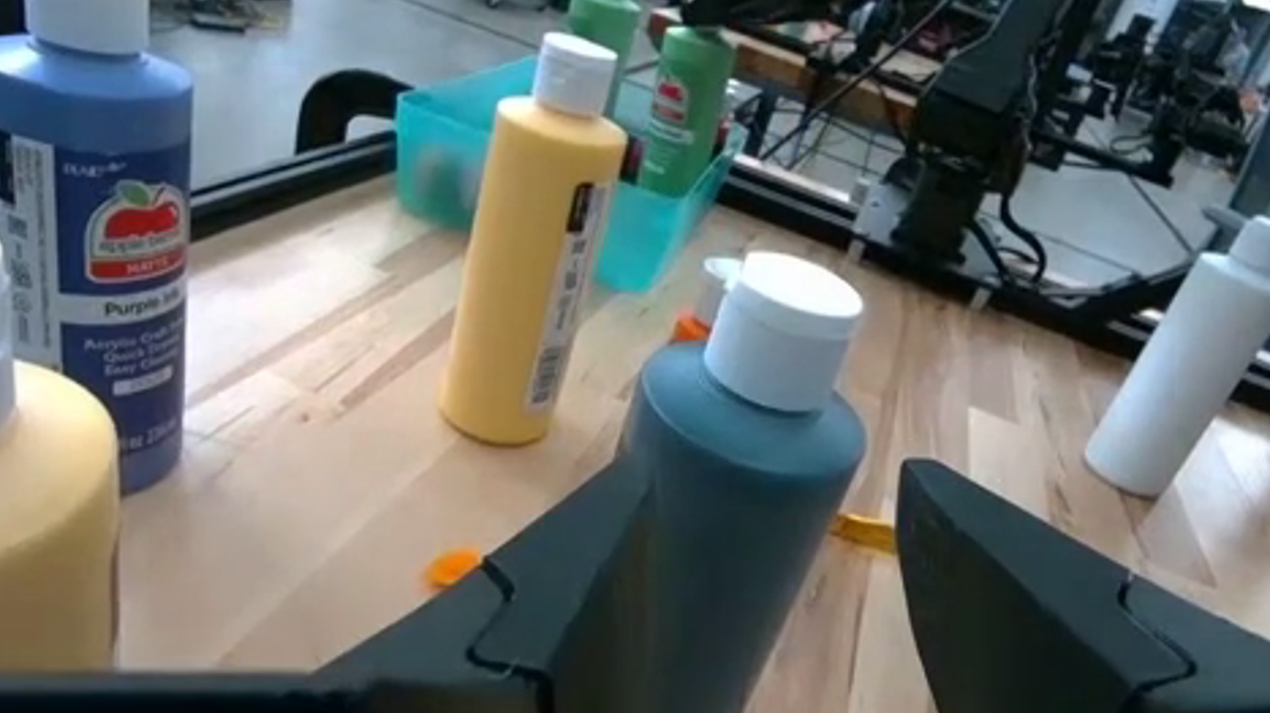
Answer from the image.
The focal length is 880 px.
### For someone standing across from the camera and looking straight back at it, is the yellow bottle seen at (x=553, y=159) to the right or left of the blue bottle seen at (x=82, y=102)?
left

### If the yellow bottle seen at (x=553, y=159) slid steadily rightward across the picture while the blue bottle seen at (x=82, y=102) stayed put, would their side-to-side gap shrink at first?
no

